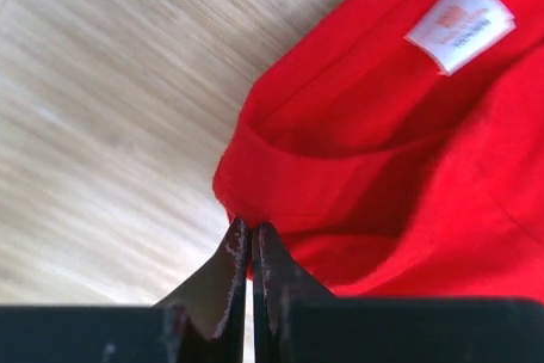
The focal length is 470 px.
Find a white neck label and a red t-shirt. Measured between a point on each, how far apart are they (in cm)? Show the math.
White neck label: pixel (468, 20), depth: about 15.1 cm
Red t-shirt: pixel (489, 179), depth: about 19.0 cm
Gap across the image: about 5.8 cm
Depth gap = 19.0 - 15.1 = 3.9 cm
Total distance = sqrt(gap across the image^2 + depth gap^2) = sqrt(5.8^2 + 3.9^2) = 7.0 cm
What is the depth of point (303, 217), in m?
0.17
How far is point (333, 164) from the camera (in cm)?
17.0
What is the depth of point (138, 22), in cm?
14.6
